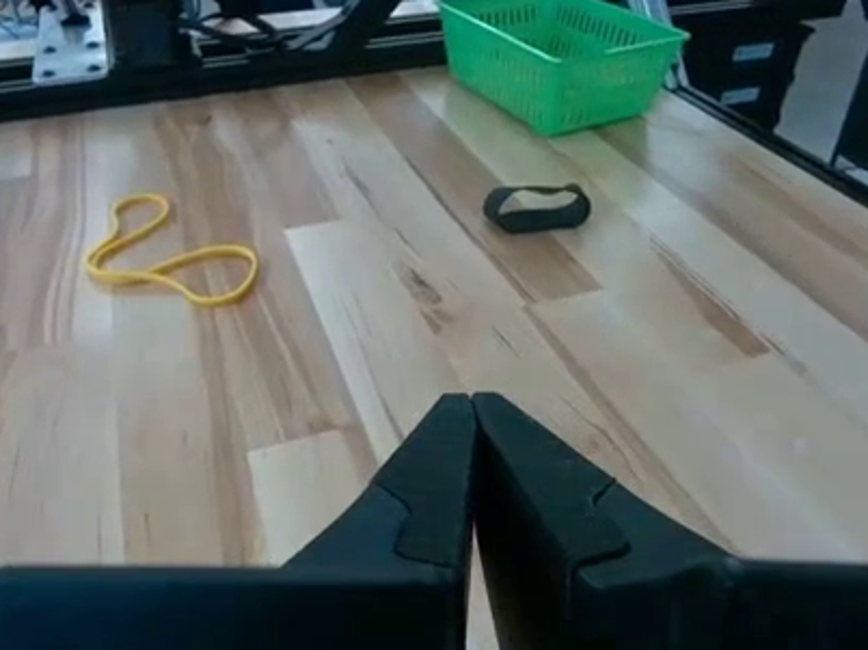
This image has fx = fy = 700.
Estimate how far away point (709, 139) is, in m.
0.46
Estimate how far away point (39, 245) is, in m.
0.36
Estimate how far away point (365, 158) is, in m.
0.44
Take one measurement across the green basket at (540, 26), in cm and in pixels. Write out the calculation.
Actual span ≈ 15.8 cm
Edge pixels: (441, 18), (650, 97)
Span in the image = √((650 - 441)² + (97 - 18)²) = 223 px
